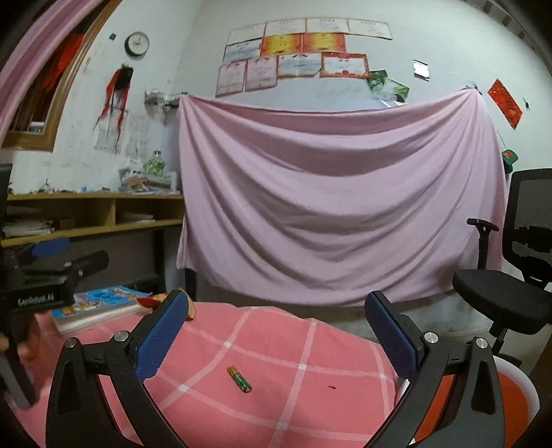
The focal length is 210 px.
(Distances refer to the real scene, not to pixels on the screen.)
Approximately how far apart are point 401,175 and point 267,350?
0.936 metres

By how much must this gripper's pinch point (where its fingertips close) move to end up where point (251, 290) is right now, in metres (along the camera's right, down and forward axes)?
(-0.109, 0.261, 0.877)

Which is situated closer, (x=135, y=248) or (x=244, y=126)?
(x=244, y=126)

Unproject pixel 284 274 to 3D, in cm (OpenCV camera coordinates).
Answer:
(5.1, 21.3, 98.2)

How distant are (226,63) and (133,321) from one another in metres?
1.473

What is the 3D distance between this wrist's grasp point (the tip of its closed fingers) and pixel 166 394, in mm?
162

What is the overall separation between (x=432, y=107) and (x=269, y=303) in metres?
1.374

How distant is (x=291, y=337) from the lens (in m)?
0.273

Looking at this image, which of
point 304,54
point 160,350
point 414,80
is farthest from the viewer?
point 304,54

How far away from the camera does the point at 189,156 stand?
104.0cm

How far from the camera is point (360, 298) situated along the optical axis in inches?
35.11

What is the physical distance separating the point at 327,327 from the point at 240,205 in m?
0.798

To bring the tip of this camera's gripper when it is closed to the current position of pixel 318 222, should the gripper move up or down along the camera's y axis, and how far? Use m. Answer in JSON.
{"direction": "up", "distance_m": 0.069}

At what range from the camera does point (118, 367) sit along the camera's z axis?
4.6 centimetres

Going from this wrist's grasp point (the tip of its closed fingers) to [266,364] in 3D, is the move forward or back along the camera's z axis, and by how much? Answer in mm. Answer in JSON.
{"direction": "forward", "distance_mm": 90}

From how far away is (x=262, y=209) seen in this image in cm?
99.0

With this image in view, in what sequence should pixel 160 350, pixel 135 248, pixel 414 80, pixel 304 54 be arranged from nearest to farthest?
pixel 160 350 < pixel 414 80 < pixel 304 54 < pixel 135 248

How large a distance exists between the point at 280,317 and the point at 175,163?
1.174 meters

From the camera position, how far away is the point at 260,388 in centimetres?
17.7

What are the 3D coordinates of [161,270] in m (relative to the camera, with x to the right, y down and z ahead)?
(-0.757, 0.279, 1.278)

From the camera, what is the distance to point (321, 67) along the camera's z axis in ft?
2.983

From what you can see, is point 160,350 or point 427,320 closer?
point 160,350

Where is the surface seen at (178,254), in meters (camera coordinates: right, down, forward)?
(-0.509, 0.135, 1.050)

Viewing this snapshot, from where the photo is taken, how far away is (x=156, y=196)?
2.793ft

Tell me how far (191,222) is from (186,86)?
984mm

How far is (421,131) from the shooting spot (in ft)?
2.541

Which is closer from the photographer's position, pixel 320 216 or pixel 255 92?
pixel 320 216
